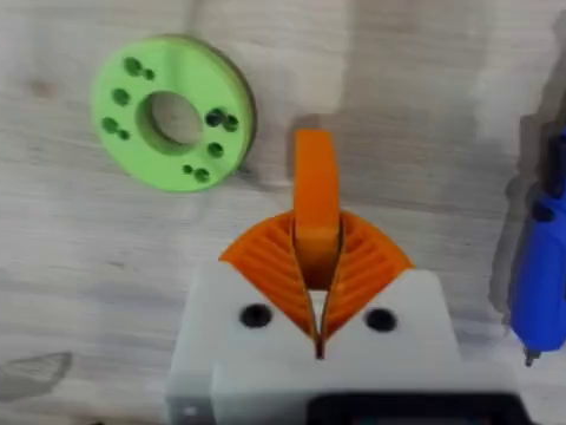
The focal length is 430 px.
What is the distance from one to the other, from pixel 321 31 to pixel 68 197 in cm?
20.1

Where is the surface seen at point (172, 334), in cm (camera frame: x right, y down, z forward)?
(-9.0, 10.0, 36.0)

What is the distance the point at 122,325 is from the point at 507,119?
321 millimetres

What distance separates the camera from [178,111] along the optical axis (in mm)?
262

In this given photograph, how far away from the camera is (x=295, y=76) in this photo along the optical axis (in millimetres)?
246

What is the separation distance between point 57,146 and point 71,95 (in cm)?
3.8

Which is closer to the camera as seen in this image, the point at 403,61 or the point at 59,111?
the point at 403,61

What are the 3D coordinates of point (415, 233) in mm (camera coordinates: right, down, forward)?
(91, 14, 291)

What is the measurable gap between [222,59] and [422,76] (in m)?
0.11

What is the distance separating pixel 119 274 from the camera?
333mm

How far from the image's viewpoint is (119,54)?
232 mm

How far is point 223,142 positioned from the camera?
250 mm

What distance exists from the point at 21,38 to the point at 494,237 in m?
0.32

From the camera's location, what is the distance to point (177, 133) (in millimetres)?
270

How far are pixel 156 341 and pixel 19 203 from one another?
0.15 meters

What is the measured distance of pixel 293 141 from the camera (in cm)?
26.6

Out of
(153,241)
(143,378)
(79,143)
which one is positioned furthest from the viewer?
(143,378)

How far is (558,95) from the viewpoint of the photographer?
237 millimetres

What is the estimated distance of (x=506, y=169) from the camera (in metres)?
0.26

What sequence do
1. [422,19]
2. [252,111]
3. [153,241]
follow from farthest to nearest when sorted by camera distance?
[153,241]
[252,111]
[422,19]

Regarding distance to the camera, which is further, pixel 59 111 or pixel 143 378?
pixel 143 378

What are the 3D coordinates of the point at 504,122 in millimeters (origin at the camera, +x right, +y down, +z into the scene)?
(131, -54, 248)
